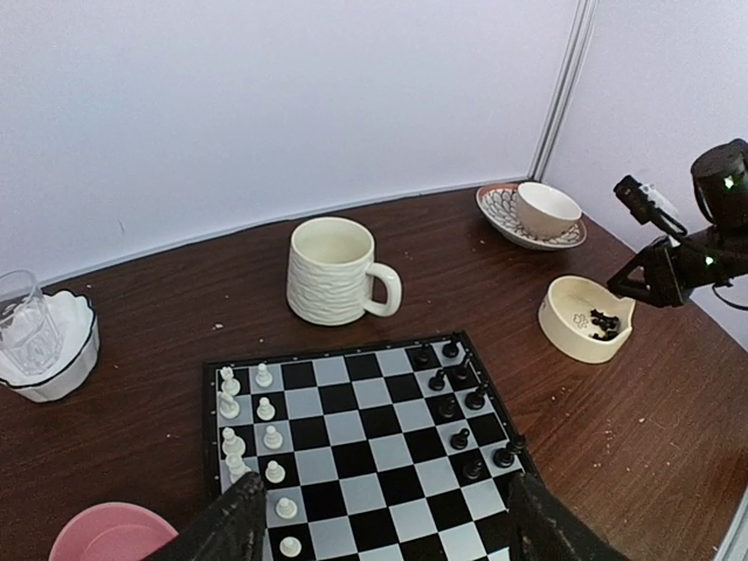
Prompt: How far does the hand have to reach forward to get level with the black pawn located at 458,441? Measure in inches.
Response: 7.1

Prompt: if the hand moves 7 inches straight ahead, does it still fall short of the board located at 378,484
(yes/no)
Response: No.

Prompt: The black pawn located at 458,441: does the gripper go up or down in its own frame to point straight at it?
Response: down

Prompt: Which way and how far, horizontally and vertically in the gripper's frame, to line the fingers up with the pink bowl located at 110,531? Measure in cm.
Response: left 22.1 and down 17.8

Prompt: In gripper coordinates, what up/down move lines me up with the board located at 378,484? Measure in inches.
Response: down 6.9

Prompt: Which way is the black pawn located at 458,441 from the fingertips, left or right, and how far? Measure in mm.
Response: right 62

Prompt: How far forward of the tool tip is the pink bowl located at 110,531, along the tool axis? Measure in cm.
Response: 5.7

